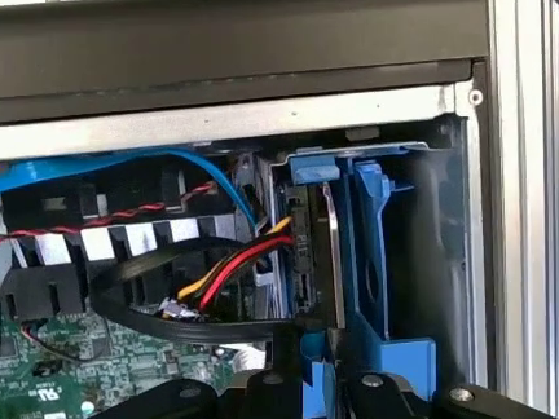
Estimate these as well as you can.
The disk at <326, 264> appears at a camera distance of 0.198 metres.
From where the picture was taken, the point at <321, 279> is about 0.199 metres away.
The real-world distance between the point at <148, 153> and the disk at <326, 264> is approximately 0.083 metres.
